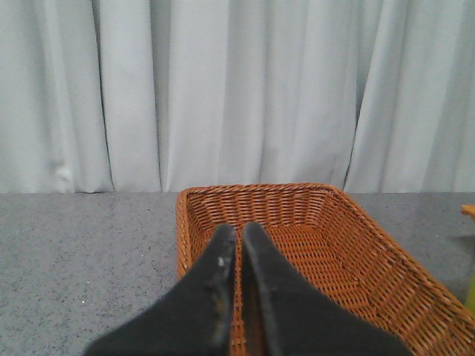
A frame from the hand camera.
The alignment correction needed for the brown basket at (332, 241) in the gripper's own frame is 13.2 cm to the right and 20.1 cm down.
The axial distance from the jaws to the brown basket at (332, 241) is 32.9 cm.
